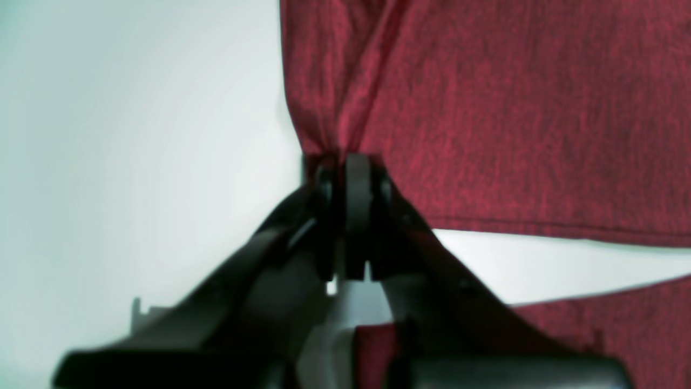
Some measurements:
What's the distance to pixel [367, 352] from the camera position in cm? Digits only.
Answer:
12.2
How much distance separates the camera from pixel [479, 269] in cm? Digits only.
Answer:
12.7
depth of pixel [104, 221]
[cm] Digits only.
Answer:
13.3
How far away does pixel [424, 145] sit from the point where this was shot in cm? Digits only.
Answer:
13.4
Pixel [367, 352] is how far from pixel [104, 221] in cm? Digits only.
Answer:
13.2
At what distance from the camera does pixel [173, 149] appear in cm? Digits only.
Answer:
13.5
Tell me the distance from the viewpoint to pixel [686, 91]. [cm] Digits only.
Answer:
12.7
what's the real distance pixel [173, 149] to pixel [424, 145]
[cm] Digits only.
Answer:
11.6
